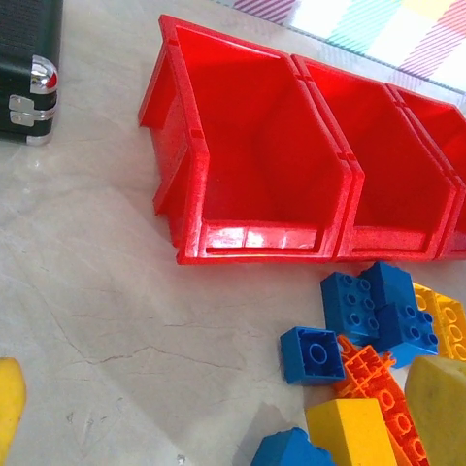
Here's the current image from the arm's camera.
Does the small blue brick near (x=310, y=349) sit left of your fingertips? No
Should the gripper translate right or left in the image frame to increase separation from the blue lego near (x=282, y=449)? left
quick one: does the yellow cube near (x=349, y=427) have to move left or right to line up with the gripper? left
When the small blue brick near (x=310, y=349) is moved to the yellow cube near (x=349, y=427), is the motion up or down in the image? down
